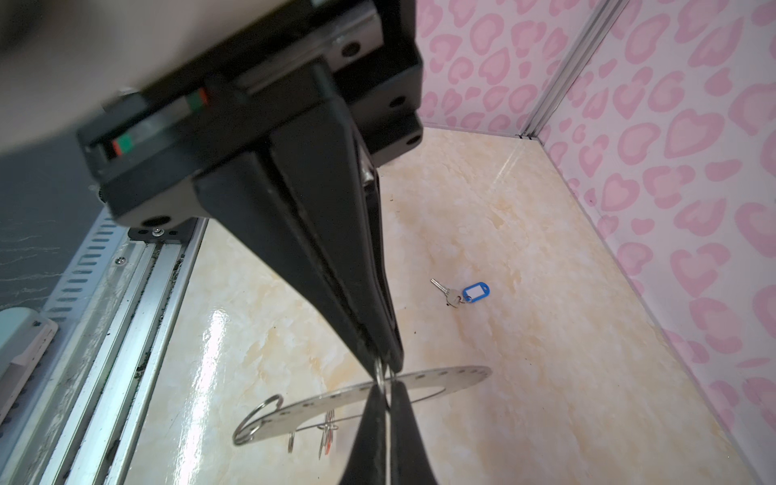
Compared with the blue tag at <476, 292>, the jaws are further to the left in the image.
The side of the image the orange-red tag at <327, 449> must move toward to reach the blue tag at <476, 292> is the right.
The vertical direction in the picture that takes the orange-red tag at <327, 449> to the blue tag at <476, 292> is up.
